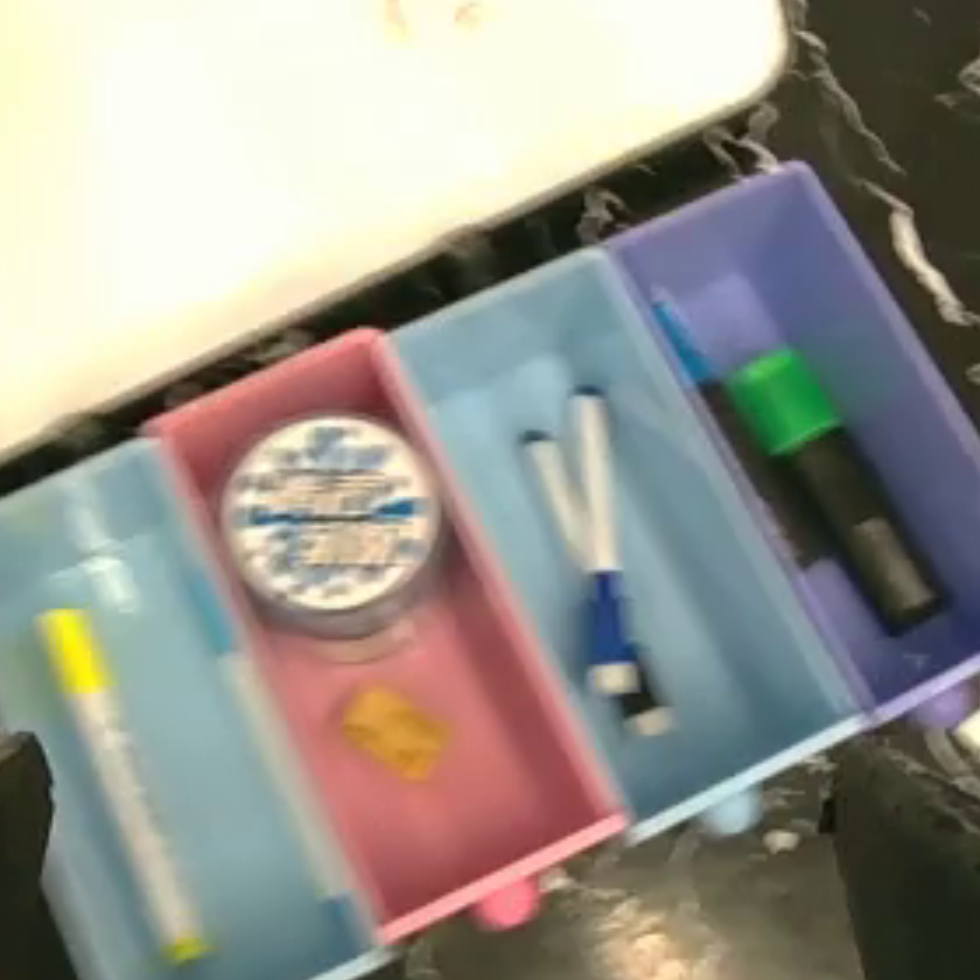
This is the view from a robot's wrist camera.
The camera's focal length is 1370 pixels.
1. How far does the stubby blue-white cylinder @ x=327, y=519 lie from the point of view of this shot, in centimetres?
39.9 cm
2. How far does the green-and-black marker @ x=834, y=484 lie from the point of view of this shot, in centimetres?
46.3 cm
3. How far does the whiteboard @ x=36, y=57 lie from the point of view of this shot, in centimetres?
41.0 cm
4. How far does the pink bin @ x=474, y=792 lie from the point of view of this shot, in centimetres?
44.7 cm
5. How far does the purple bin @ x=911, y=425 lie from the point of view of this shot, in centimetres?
43.7 cm
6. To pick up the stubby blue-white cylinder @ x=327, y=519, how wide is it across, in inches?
2.4 in
